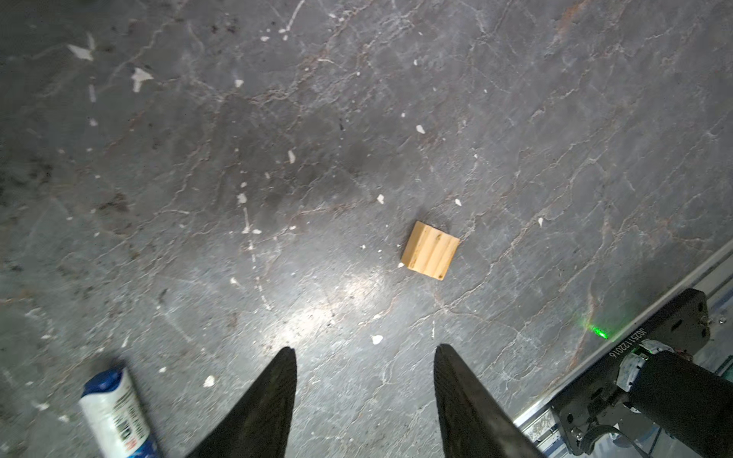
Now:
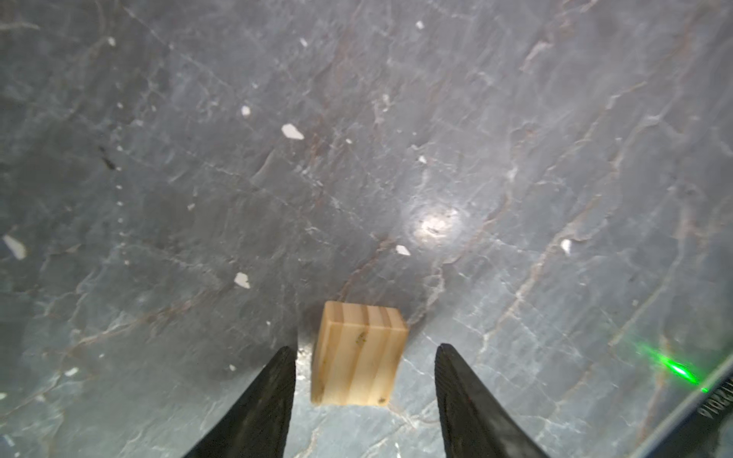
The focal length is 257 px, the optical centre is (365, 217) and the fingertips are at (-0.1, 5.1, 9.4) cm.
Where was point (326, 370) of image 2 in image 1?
[419, 250]
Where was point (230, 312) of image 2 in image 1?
[371, 214]
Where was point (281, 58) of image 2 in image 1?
[423, 94]
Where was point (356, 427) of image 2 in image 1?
[415, 303]
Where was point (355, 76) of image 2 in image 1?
[453, 108]
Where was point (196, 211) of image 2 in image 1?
[370, 158]
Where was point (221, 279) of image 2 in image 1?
[372, 195]
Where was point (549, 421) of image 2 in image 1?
[520, 334]
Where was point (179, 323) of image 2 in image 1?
[347, 214]
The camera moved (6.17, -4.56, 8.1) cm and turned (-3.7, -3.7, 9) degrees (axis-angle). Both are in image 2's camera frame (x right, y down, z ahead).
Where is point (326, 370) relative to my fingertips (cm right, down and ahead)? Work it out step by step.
Same point in image 1: (419, 250)
Lens distortion: small
With the camera's turn undone = (419, 250) rotated by (3.7, 3.7, -9) degrees = (439, 223)
Disparity in y = 223 − 370 = -147 px
Pixels from centre = 223 − 217 = 6 px
Depth = (focal length × move down − pixels from centre × move ahead) ÷ disparity = (257 × (-4.56) − 6 × 8.1) ÷ (-147) = (-1171.92 − 48.6) ÷ (-147) = -1220.52 ÷ (-147) = 8.3 cm
Right of the camera ≈ -1.3 cm
Down from the camera ≈ 4.7 cm
From the fingertips = (right, down, depth) − fingertips = (-1.3, 4.7, 8.3) − (-0.1, 5.1, 9.4) = (-1.2, -0.4, -1.1) cm
Would the fingertips close on that exact spot? yes
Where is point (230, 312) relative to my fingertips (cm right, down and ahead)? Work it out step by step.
Same point in image 1: (371, 214)
Lens distortion: small
With the camera's turn undone = (371, 214) rotated by (3.7, 3.7, -9) degrees = (386, 195)
Disparity in x = 386 − 230 = 156 px
Pixels from centre = 386 − 365 = 21 px
Depth = (focal length × move right − pixels from centre × move ahead) ÷ disparity = (257 × 6.17 − 21 × 8.1) ÷ 156 = (1585.69 − 170.1) ÷ 156 = 1415.59 ÷ 156 = 9.1 cm
Right of the camera ≈ -4.8 cm
Down from the camera ≈ 3.2 cm
From the fingertips = (right, down, depth) − fingertips = (-4.8, 3.2, 9.1) − (-0.1, 5.1, 9.4) = (-4.7, -1.9, -0.3) cm
Would the fingertips close on that exact spot? no
